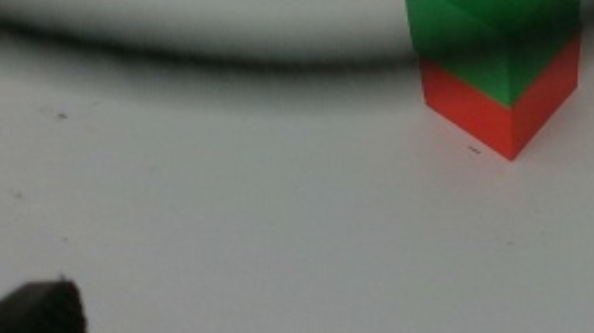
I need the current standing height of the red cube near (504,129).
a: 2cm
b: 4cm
b
